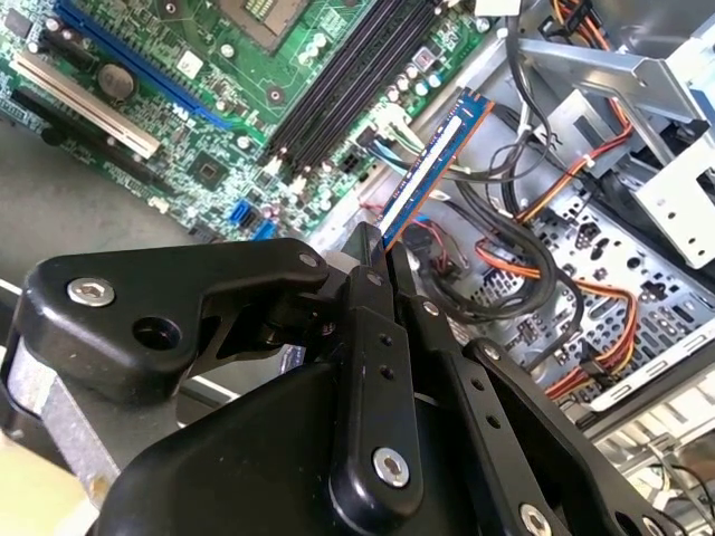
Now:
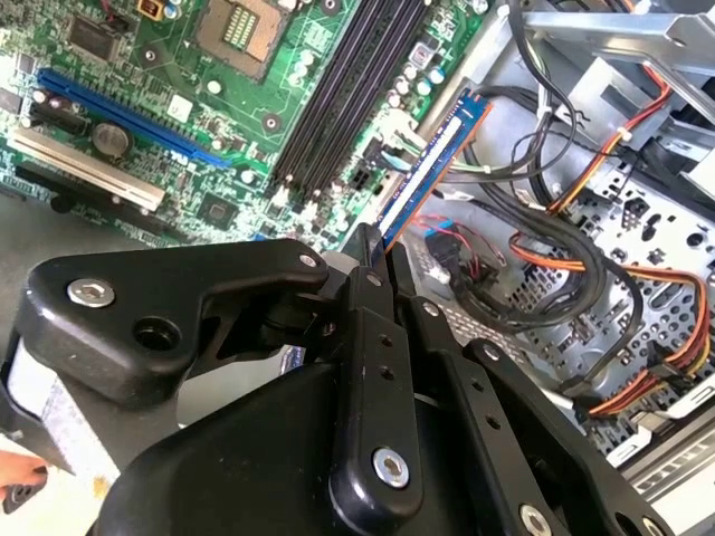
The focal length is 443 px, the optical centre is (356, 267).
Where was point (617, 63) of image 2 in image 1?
[591, 97]
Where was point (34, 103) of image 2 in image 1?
[44, 30]
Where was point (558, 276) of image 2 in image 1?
[513, 283]
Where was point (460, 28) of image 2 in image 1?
[462, 41]
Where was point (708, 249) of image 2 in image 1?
[643, 272]
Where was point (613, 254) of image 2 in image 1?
[565, 268]
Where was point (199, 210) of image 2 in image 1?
[190, 167]
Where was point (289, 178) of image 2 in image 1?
[284, 150]
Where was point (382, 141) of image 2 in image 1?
[376, 130]
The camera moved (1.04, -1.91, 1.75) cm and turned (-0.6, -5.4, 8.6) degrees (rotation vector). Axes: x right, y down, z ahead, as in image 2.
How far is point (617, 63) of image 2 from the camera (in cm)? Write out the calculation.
Match in image 1: (591, 97)
Lens distortion: small
With the camera's turn undone = (591, 97) rotated by (0.6, 5.4, -8.6) degrees = (618, 44)
Disparity in y = 44 - 63 = -19 px
Pixels from centre = 44 - 267 = -223 px
Depth = (focal length × move down - pixels from centre × move ahead) / disparity = (443 × (-1.91) - (-223) × 1.75) / (-19) = (-846.13 - (-390.25)) / (-19) = -455.88 / (-19) = 24.0 cm
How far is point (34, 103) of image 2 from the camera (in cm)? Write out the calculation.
Match in image 1: (44, 30)
Lens distortion: small
With the camera's turn undone = (44, 30) rotated by (0.6, 5.4, -8.6) degrees = (72, 82)
Disparity in x = 72 - 34 = 38 px
Pixels from centre = 72 - 356 = -284 px
Depth = (focal length × move right - pixels from centre × move ahead) / disparity = (443 × 1.04 - (-284) × 1.75) / 38 = (460.72 - (-497)) / 38 = 957.72 / 38 = 25.2 cm
